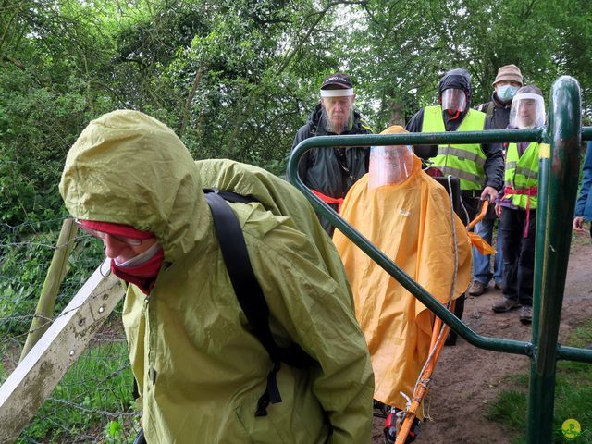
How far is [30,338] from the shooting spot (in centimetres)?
245

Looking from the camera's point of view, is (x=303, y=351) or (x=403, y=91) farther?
(x=403, y=91)

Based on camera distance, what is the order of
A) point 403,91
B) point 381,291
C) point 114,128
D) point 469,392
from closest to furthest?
point 114,128 → point 381,291 → point 469,392 → point 403,91

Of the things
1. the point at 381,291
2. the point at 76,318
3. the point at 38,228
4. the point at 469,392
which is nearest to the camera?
the point at 76,318

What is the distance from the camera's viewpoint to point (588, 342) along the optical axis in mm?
3504

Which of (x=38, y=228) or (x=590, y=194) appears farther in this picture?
(x=38, y=228)

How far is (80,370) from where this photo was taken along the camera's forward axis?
352 centimetres

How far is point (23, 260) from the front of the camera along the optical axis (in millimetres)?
4637

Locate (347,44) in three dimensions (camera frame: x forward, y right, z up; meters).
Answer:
(9.52, 1.00, 3.46)

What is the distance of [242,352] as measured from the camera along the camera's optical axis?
1.27m

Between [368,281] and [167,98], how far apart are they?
552cm

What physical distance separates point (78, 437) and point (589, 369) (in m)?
3.37

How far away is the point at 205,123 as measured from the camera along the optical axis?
289 inches

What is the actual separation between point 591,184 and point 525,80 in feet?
23.7

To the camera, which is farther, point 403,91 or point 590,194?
point 403,91

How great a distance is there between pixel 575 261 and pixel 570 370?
333 cm

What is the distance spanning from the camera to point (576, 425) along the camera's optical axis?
2115mm

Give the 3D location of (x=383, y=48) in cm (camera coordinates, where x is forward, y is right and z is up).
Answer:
(944, 169, 335)

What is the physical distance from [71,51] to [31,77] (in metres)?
0.72

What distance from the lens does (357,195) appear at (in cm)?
280

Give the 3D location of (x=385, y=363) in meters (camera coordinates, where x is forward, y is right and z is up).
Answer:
(2.34, 0.43, -0.68)

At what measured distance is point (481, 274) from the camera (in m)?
5.06

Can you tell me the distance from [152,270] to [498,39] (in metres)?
9.89
